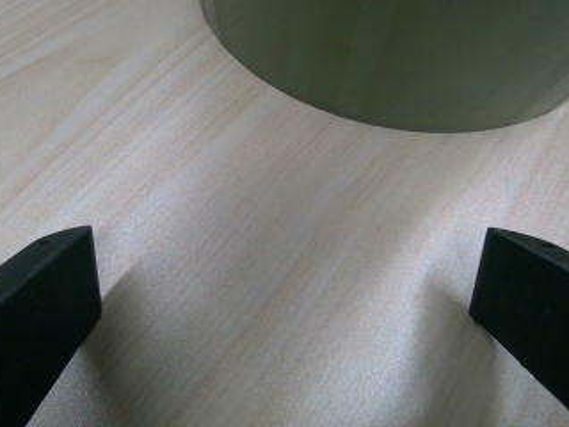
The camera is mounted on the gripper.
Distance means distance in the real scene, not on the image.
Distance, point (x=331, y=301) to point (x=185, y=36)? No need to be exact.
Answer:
~0.11 m
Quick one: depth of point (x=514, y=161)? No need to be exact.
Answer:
~0.12 m
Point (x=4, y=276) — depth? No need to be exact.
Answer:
~0.06 m
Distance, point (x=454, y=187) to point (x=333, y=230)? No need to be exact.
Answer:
~0.04 m
